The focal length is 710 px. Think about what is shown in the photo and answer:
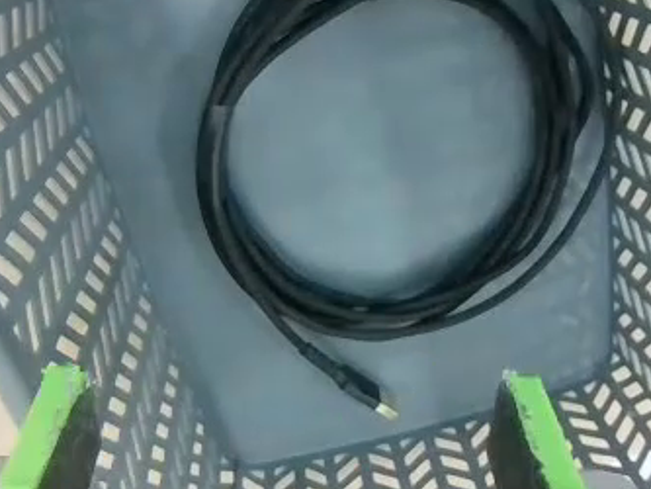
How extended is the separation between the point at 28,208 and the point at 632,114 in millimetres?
214

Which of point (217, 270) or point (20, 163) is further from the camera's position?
point (217, 270)

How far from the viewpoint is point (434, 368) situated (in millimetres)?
328

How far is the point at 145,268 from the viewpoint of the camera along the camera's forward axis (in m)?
0.288

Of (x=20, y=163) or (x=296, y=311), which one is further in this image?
(x=296, y=311)

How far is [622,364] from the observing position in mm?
326

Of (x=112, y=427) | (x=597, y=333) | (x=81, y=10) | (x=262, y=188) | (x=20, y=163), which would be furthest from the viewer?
(x=597, y=333)

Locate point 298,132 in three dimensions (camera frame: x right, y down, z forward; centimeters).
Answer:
(-1.1, -4.3, 26.9)

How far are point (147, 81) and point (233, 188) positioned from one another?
54 millimetres

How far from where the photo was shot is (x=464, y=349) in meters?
0.325

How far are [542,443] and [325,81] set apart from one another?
0.182 metres

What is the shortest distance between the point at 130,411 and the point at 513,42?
0.641 ft

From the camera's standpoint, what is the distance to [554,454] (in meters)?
0.105

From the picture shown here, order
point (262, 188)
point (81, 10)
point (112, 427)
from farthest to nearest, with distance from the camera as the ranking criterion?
point (262, 188), point (81, 10), point (112, 427)

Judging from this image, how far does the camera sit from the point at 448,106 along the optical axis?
26.9 cm

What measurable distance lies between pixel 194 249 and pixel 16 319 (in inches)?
4.70

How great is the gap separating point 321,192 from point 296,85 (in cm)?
4.5

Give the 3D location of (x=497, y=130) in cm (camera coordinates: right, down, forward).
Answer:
(6.9, -4.5, 27.6)

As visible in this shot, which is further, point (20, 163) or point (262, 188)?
point (262, 188)

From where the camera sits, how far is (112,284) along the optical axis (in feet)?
0.816

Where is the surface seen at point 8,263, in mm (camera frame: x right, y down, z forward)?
(-83, 6, 174)

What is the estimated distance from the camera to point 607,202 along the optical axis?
296mm

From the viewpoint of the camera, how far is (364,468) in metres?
0.333
